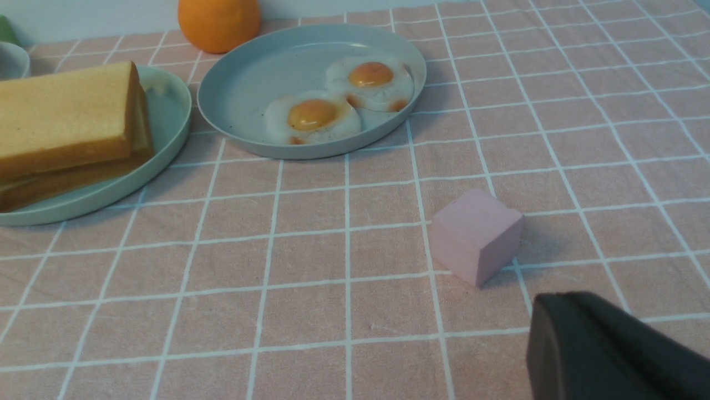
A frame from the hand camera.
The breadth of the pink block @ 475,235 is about 0.049 meters.
